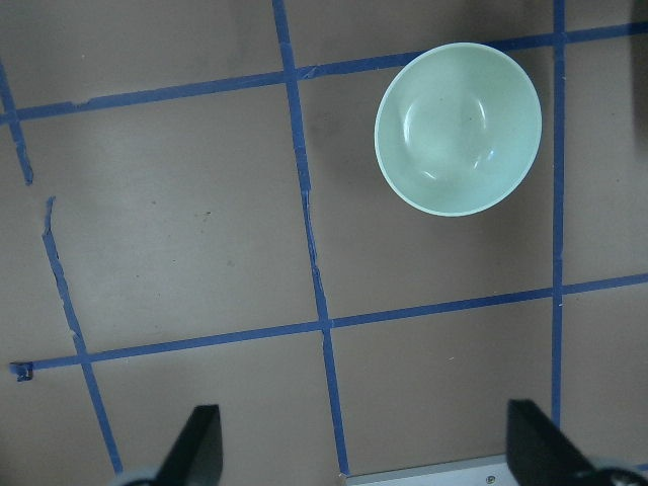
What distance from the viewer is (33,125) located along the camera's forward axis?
0.41 metres

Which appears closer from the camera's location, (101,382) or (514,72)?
(514,72)

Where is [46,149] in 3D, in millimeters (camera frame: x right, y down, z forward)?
(-250, -84, 419)

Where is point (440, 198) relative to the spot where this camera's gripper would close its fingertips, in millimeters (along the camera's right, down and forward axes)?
(87, -96, 247)

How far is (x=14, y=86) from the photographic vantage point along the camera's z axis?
0.40 meters

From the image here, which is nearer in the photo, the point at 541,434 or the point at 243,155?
the point at 541,434

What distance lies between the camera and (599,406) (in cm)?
51.9

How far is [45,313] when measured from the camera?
463mm

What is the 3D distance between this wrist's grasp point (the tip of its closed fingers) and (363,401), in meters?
0.36

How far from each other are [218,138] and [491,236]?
0.28 m

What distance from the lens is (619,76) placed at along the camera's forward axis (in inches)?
16.60

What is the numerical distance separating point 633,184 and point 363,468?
1.334 ft

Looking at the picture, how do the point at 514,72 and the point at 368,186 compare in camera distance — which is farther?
the point at 368,186

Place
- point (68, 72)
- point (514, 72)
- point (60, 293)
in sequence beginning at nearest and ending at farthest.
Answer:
point (514, 72) < point (68, 72) < point (60, 293)

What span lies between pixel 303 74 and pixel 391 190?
0.431ft

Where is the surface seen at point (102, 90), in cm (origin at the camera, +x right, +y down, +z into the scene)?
(-19.4, -13.2, 40.8)

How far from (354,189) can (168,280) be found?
0.20 meters

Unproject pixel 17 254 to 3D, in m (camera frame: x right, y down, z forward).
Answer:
(-0.293, 0.011, 0.445)

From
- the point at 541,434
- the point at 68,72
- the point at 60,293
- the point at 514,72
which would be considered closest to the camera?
the point at 541,434

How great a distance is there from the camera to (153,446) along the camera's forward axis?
0.51m

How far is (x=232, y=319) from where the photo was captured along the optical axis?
472 mm

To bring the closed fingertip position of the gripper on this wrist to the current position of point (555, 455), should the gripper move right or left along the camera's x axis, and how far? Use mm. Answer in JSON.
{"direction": "right", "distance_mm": 44}

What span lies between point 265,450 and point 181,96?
376 millimetres

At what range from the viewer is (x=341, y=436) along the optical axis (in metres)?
0.52

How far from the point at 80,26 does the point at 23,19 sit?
0.05 m

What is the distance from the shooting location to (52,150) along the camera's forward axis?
42.0 centimetres

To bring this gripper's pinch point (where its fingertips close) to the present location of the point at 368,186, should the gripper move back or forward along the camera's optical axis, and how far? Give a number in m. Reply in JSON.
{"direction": "forward", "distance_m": 0.281}
